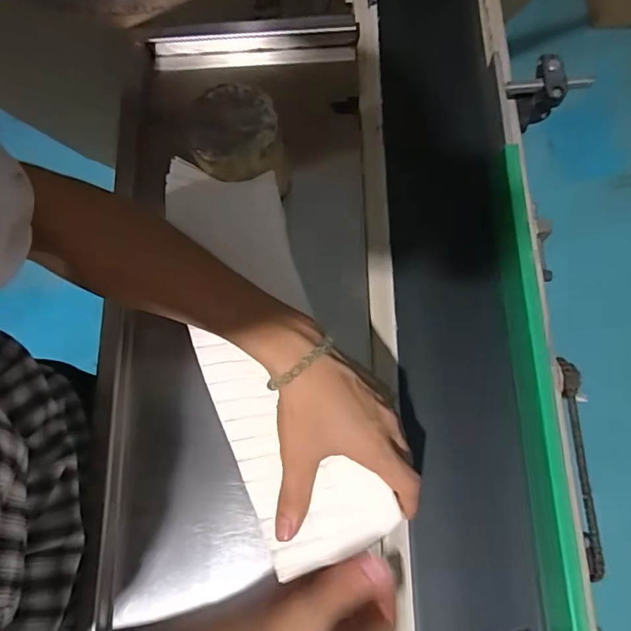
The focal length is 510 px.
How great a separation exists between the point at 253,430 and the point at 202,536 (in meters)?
0.123

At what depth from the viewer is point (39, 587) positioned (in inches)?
13.71

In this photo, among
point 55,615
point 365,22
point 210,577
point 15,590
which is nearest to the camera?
point 15,590

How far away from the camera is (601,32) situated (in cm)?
152.6

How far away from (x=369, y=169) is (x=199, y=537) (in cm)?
39.3

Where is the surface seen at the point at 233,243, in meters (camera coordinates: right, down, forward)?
(-0.072, -0.063, 0.447)

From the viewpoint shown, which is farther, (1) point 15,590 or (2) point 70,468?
(2) point 70,468

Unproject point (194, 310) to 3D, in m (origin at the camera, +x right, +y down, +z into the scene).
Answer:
(-0.078, -0.003, 0.330)

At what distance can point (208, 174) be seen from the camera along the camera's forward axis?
447 millimetres

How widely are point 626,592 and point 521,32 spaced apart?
1.527 m

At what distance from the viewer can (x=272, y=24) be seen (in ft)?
1.755

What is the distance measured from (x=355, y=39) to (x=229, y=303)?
1.254ft

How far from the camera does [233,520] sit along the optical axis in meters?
0.438

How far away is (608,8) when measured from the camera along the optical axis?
1.475 m

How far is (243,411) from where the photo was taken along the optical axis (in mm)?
392

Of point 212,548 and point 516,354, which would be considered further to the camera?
point 516,354

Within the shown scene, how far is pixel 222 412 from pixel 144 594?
0.171 metres

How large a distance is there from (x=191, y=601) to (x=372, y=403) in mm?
233

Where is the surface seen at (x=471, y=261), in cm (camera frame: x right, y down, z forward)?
(16.0, -5.5, 52.5)

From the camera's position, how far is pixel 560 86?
0.499 meters

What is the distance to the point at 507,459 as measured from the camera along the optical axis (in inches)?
21.83

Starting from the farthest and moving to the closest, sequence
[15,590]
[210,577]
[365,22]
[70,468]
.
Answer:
[365,22] → [210,577] → [70,468] → [15,590]

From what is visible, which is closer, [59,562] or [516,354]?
[59,562]
